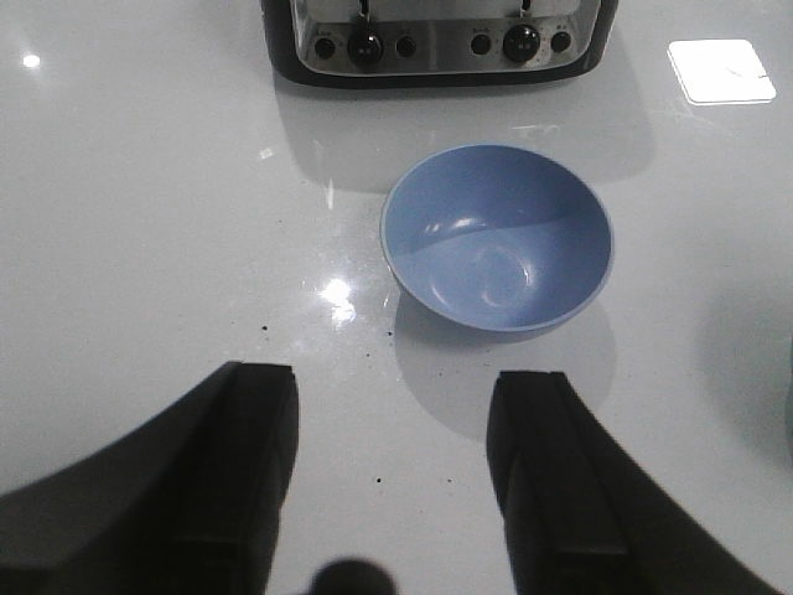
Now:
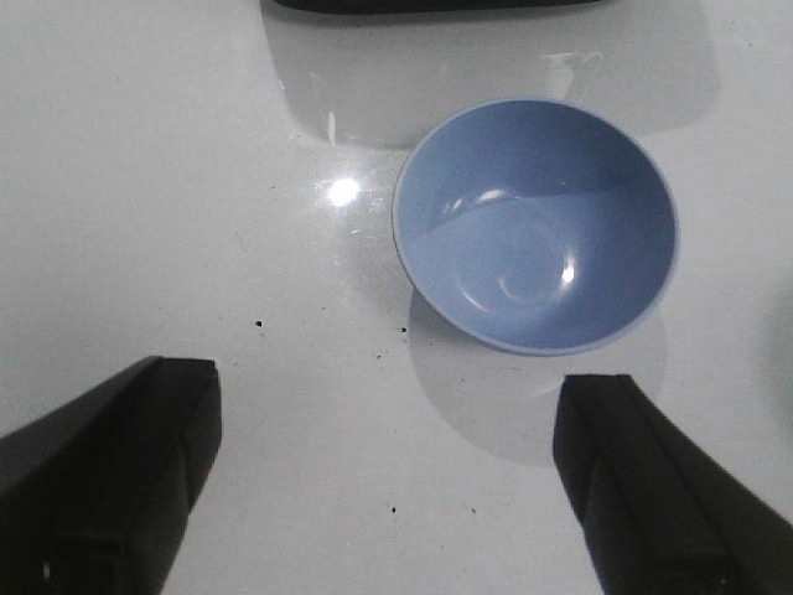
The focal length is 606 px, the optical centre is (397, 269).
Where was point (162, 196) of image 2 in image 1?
[186, 227]
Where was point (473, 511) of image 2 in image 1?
[449, 483]
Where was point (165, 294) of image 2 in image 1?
[184, 304]
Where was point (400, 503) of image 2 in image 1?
[384, 477]
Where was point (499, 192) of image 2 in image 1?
[469, 221]
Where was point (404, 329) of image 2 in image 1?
[390, 332]
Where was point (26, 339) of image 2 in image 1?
[61, 340]
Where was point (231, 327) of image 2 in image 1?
[240, 331]
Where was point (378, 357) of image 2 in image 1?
[367, 356]
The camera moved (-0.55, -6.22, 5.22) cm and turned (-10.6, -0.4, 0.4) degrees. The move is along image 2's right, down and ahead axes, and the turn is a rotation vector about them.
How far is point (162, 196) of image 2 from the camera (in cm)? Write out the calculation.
Same point in image 1: (186, 227)
Lens distortion: small
Without the rotation = (186, 227) rotated by (10.6, 0.4, -0.4) degrees = (184, 113)
Disparity in y = 113 − 196 = -83 px
Pixels from centre = 113 − 269 = -156 px
Depth = (focal length × move down − pixels from centre × move ahead) / disparity = (606 × (-6.22) − (-156) × 5.22) / (-83) = (-3769.32 − (-814.32)) / (-83) = -2955 / (-83) = 35.6 cm
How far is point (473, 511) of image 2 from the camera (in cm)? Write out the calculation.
Same point in image 1: (449, 483)
Lens distortion: small
Without the rotation = (449, 483) rotated by (10.6, 0.4, -0.4) degrees = (452, 363)
Disparity in y = 363 − 511 = -148 px
Pixels from centre = 363 − 269 = 94 px
Depth = (focal length × move down − pixels from centre × move ahead) / disparity = (606 × (-6.22) − 94 × 5.22) / (-148) = (-3769.32 − 490.68) / (-148) = -4260 / (-148) = 28.8 cm
